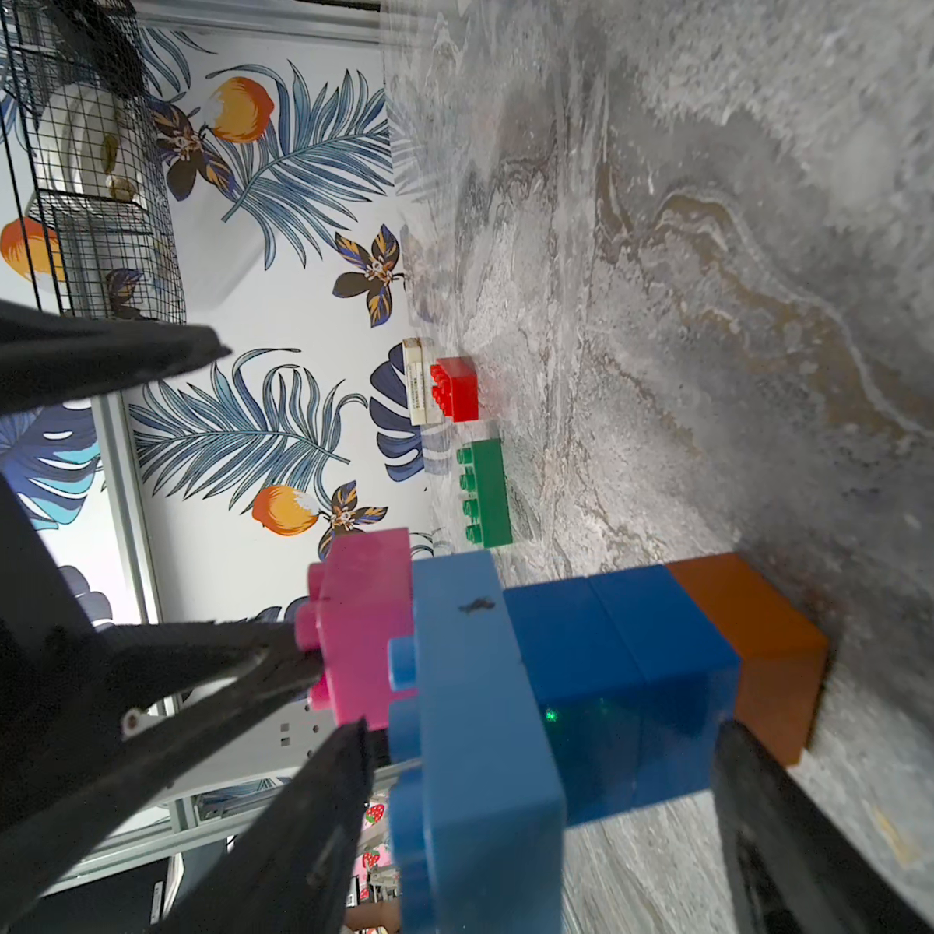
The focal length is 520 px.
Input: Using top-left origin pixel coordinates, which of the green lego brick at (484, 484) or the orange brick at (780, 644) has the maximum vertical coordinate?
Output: The orange brick.
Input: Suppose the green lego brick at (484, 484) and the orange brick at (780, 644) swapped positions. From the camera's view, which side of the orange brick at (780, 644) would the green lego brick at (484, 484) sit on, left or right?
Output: Right.
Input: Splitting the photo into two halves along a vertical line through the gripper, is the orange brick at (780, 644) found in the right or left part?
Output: Right.
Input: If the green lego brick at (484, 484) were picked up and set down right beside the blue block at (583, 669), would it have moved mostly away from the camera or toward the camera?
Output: Toward the camera.
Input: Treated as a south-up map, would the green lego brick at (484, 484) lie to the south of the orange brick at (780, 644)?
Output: Yes.
